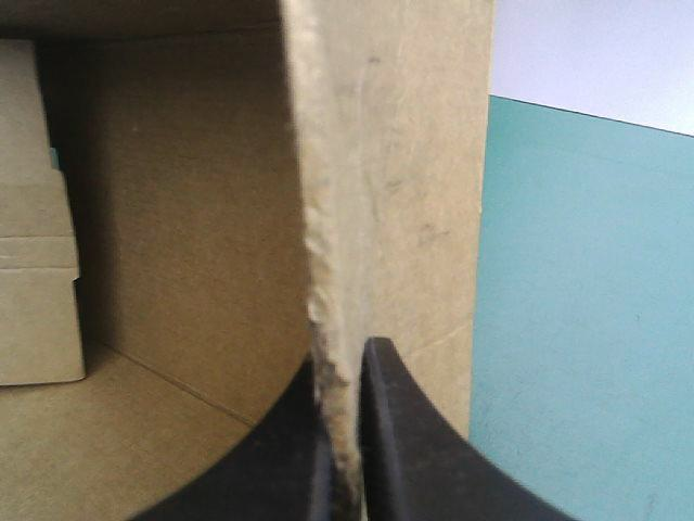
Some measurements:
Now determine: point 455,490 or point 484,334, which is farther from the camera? Point 484,334
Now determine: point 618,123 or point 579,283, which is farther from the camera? Point 618,123
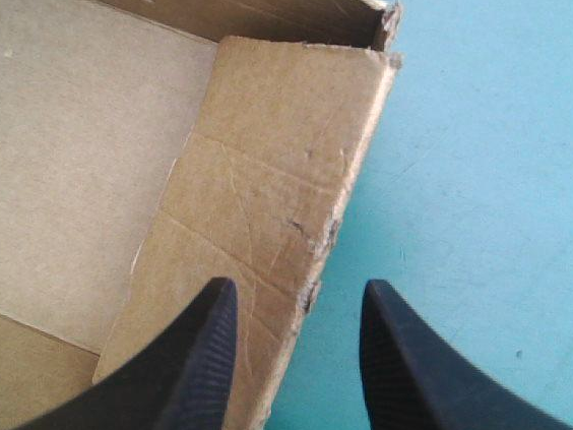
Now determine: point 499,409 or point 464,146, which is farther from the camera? Point 464,146
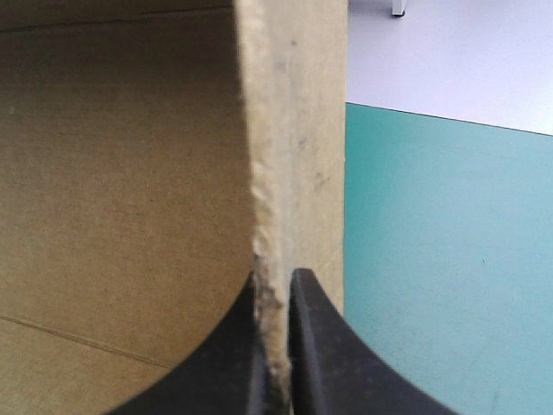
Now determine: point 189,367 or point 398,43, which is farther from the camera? Point 398,43
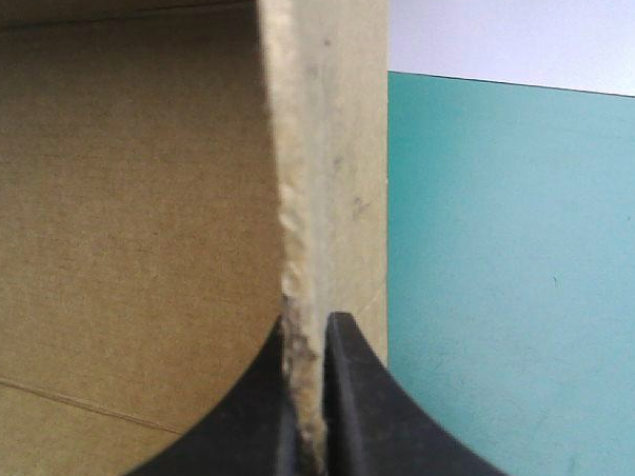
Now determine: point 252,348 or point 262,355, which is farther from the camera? Point 252,348
